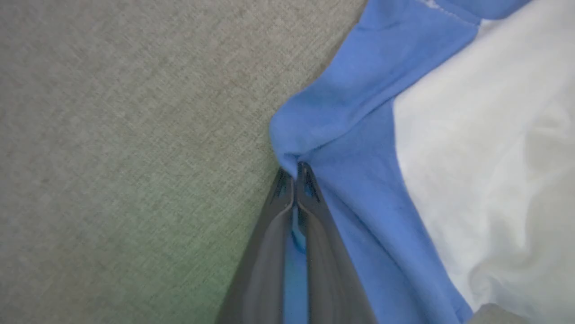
(1) What depth does the camera see pixel x=145, y=283 at in millimeters? A rough figure will do. Answer in a sentence.
Solution: That's 87 millimeters.
(2) What depth would a depth sensor at the camera report for pixel x=108, y=302 in millimeters? A rough figure will do. Tell me briefly.
Solution: 87 millimeters from the camera.
(3) Straight-line distance, pixel x=106, y=176 to pixel x=108, y=302 in millimeters? A rough figure will do. Answer in a sentence.
Solution: My estimate is 54 millimeters.
(4) Please report the distance between the lens and pixel x=194, y=68. Measure in millimeters. A rough figure will do. Answer in a sentence.
Solution: It's 80 millimeters away.
(5) Less than 110 millimeters between the lens and pixel x=106, y=176?
Solution: Yes
